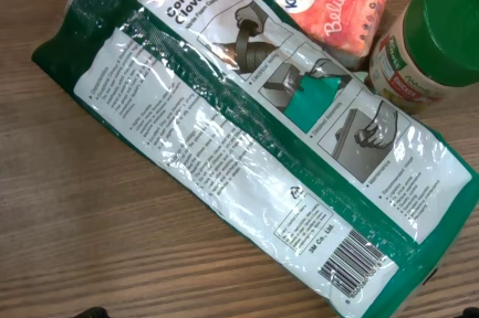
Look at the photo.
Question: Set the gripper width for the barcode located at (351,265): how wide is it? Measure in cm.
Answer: Around 3.6 cm.

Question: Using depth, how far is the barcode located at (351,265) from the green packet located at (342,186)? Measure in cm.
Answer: Around 5.2 cm.

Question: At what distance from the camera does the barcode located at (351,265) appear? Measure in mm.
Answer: Around 231 mm.

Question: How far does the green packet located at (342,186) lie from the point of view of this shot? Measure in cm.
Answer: Around 22.4 cm.

